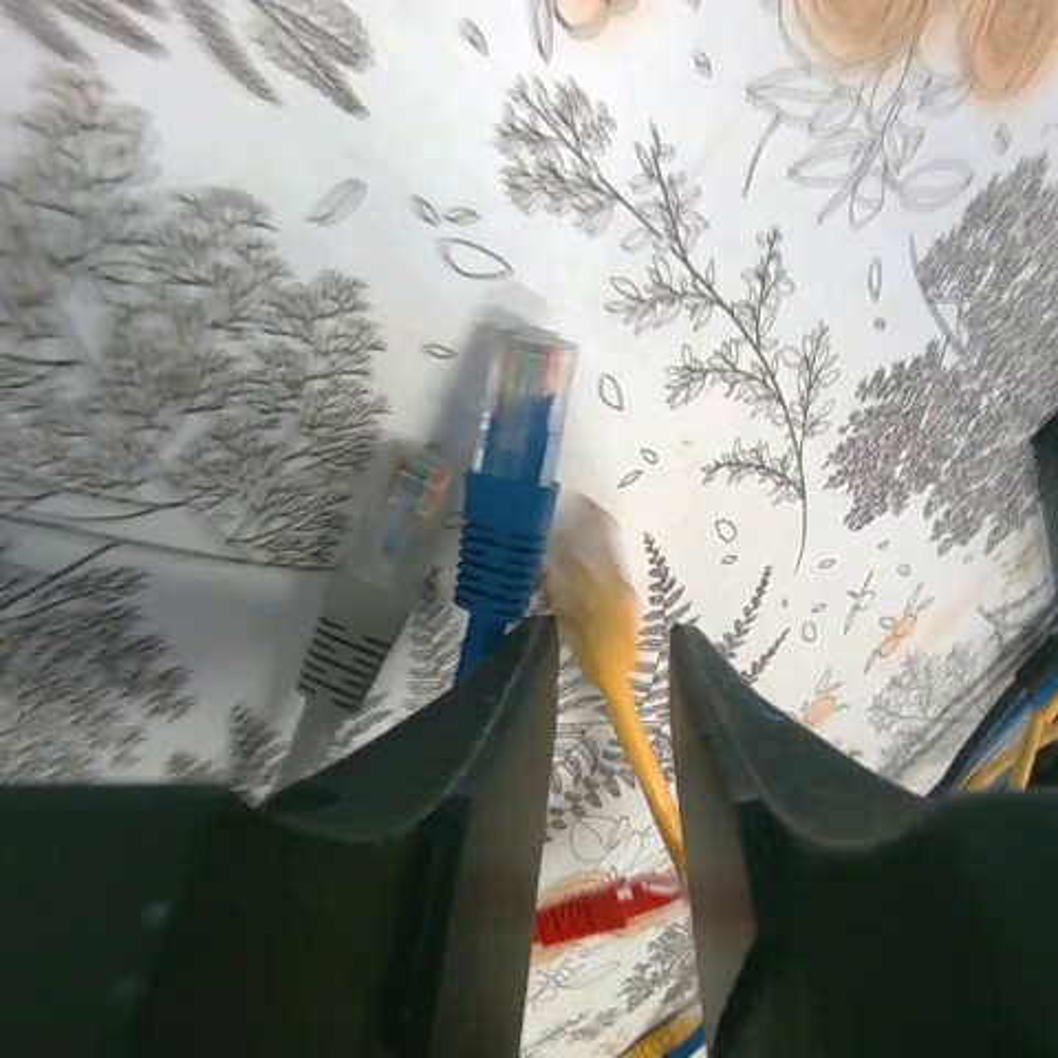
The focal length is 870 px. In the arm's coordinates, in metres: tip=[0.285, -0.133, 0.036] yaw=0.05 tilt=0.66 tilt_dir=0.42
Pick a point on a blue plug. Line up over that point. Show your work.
Blue plug: pixel (510, 490)
Where the gripper would land: (559, 592)
Gap right in the picture: about -0.011 m
Gap up in the picture: about 0.030 m
Picture right, in the arm's axes = (cos(yaw), sin(yaw)) = (cos(0.05), sin(0.05)) = (0.999, 0.050)
Picture up, in the arm's axes = (-sin(yaw), cos(yaw)) = (-0.050, 0.999)
Move = gap right * picture right + gap up * picture up = -0.011 * (0.999, 0.050) + 0.030 * (-0.050, 0.999) = (-0.012, 0.029) m
New position = tip + move = (0.285, -0.133) + (-0.012, 0.029) = (0.273, -0.104) m
Distance to move = sqrt((-0.012)^2 + 0.029^2) = 0.031 m
Already lined up (within 0.02 m)? 0.031 >= 0.02, so no
